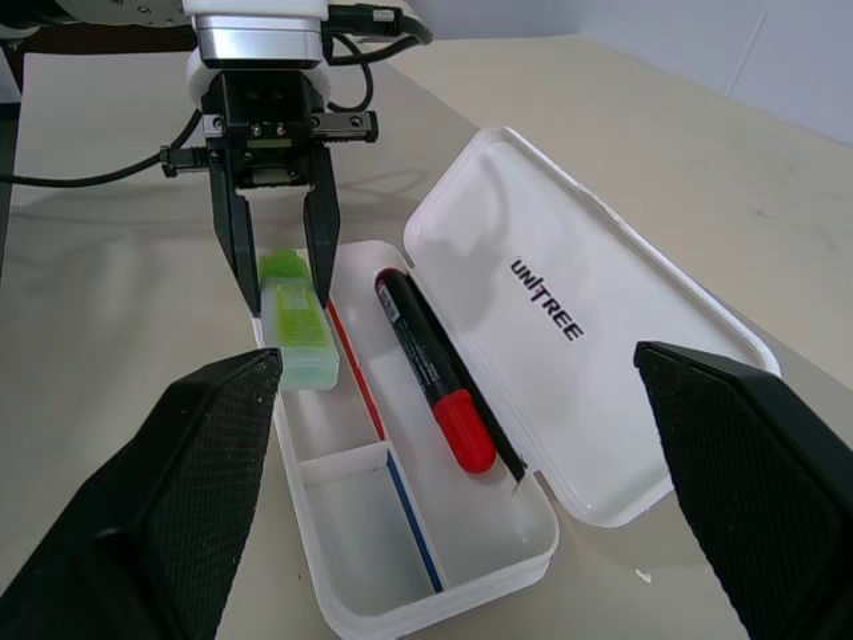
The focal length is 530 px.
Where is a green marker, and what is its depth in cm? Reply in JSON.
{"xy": [295, 323], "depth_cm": 21.7}
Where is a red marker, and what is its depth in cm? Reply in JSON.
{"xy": [451, 403], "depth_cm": 22.4}
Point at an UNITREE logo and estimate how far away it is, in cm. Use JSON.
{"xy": [543, 299], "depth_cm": 22.5}
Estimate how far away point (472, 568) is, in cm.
18.9
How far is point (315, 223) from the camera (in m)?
0.238
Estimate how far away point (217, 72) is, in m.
0.216
